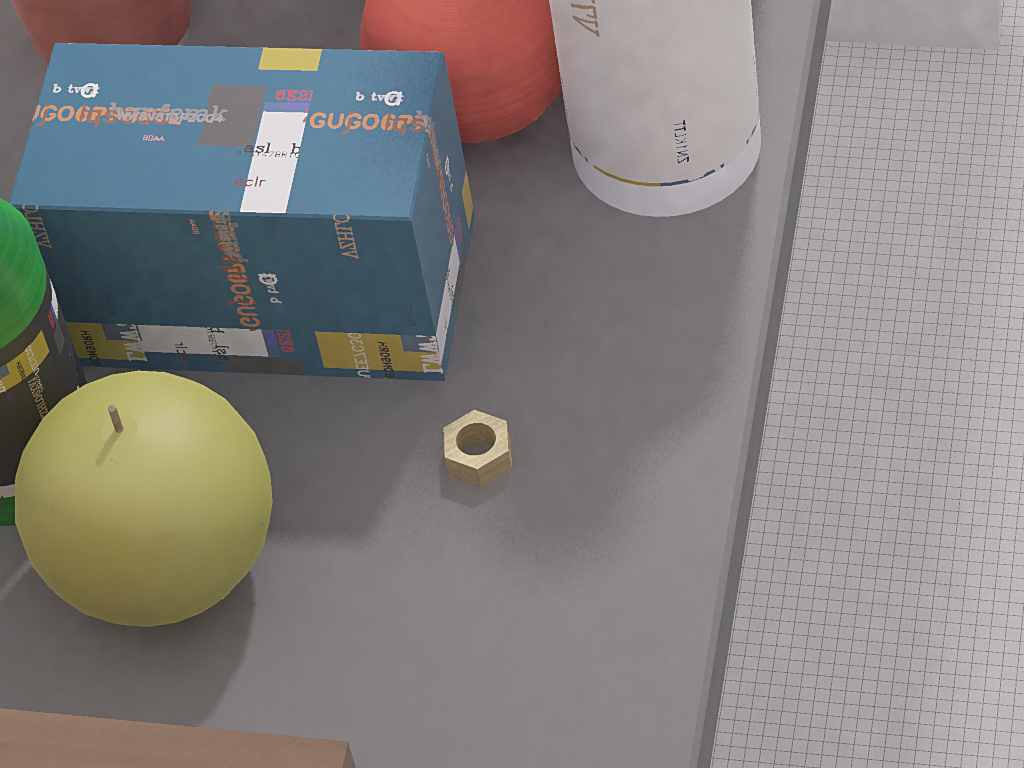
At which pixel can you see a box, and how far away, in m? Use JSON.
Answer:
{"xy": [251, 208], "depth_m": 0.971}

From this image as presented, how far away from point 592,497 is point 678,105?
0.12 meters

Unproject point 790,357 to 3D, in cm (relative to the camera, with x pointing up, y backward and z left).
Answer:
(1.5, -189.4, -15.9)

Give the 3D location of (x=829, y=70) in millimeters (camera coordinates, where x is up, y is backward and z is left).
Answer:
(192, -2022, -194)

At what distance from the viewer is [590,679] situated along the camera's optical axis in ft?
3.13

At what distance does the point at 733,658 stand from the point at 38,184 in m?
0.86

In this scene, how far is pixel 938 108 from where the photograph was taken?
1.99 meters

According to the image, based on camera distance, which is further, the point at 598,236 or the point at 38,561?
the point at 598,236

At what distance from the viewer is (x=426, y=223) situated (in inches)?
38.76

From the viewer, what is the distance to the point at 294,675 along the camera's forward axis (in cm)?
96.6

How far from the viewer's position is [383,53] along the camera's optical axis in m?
1.00

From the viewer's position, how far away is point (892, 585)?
179.4cm

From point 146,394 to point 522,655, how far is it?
0.13 m

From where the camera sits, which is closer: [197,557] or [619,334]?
[197,557]

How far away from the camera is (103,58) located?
3.326 ft

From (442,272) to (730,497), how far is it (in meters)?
0.11

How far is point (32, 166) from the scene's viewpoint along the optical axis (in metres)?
0.99
